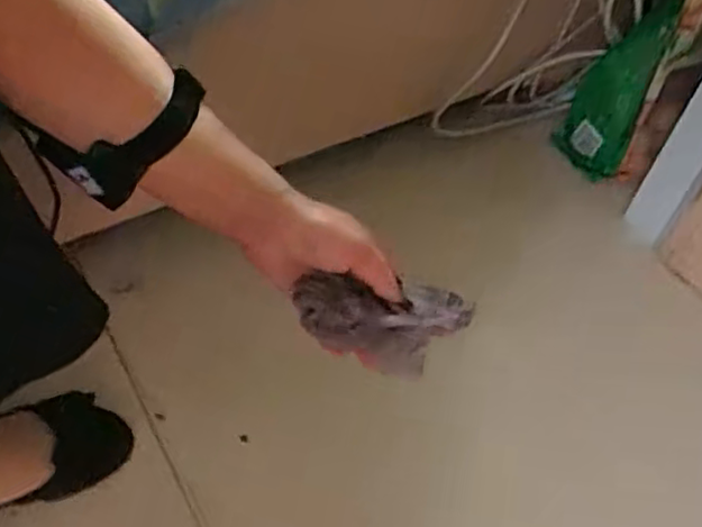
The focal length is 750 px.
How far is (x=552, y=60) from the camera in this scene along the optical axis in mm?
924

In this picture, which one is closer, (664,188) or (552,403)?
(664,188)

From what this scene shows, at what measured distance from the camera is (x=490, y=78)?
0.947 m

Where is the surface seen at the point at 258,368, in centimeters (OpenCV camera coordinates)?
(-9.5, 10.6, 75.6)

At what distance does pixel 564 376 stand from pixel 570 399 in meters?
0.029

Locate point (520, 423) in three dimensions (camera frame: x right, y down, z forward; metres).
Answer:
(0.214, 0.206, 1.017)

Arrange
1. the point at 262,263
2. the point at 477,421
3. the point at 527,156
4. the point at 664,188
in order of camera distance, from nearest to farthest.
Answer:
the point at 262,263
the point at 664,188
the point at 527,156
the point at 477,421

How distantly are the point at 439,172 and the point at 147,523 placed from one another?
55.6 cm

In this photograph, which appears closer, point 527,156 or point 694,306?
point 694,306

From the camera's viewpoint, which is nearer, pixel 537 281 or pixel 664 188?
pixel 664 188

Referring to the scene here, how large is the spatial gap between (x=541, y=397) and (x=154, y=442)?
0.527 metres

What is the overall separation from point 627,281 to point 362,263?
49.9 cm

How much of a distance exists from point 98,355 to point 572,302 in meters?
0.574

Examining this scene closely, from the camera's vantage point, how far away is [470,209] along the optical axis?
38.61 inches

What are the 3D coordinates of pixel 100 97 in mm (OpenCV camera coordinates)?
(-143, -95, 410)

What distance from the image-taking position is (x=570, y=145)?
91.5 cm

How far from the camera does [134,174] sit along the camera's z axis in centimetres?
44.3

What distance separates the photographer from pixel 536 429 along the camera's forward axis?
1005mm

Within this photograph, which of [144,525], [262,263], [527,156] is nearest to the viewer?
[262,263]

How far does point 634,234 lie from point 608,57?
20.0 cm

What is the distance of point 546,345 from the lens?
98.4 cm

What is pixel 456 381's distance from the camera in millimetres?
1064

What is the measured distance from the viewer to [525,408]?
1.011 metres
